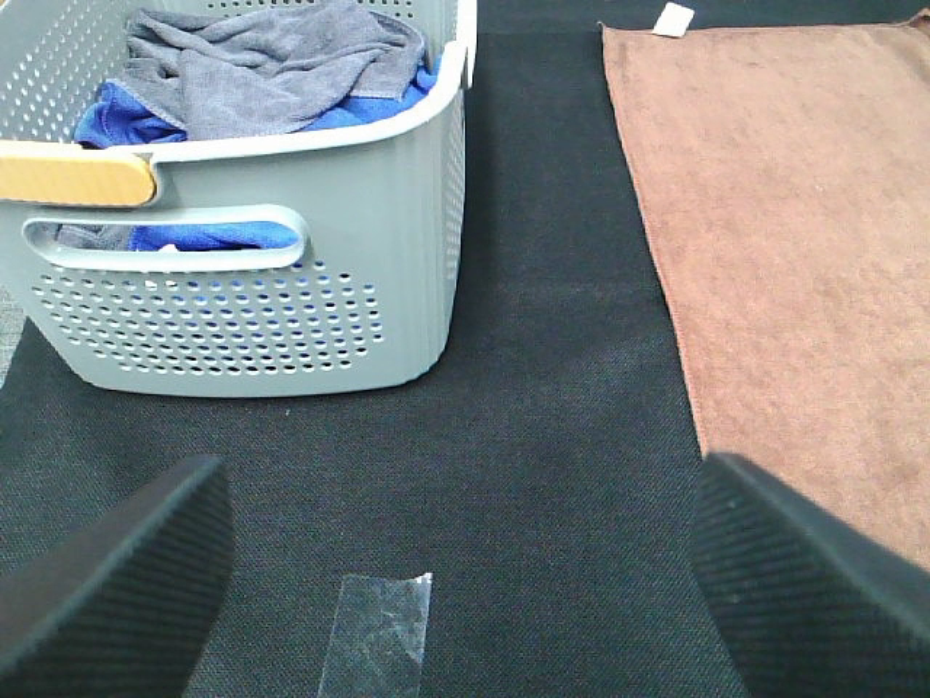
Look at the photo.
<question>Which way is the grey basket located at 263,278 from the gripper, left or right?</question>
<answer>left</answer>
<question>How far does the grey basket located at 263,278 lie from the point of view of this shot? Report lengths in inches. Leave out the unit.</question>
<answer>13.2</answer>
